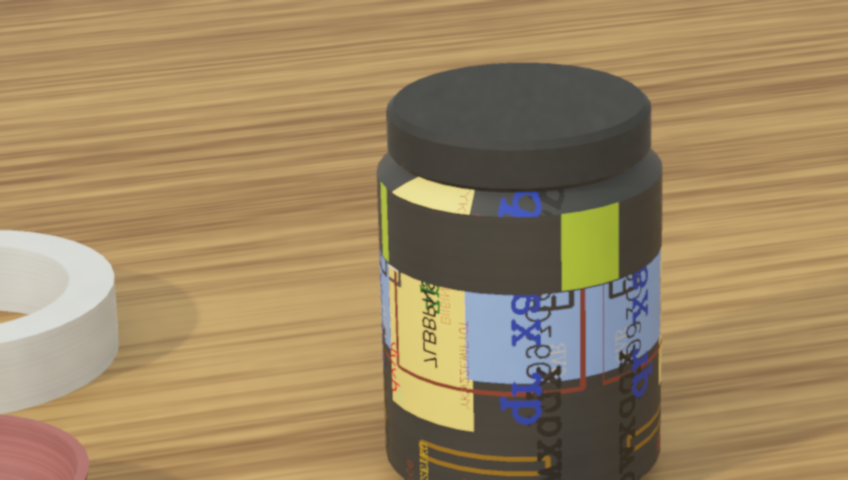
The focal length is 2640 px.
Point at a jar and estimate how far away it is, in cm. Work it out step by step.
Position in the image: (521, 276)
Edges: (380, 271), (661, 271)
Apparent span = 661 − 380 = 281 px
Physical span ≈ 8.0 cm
Distance from the camera = focal length × physical span ÷ apparent span = 2640 × 8.0 ÷ 281 = 75.2 cm
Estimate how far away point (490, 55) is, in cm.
117.2
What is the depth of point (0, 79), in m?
1.157
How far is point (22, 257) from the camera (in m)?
0.898
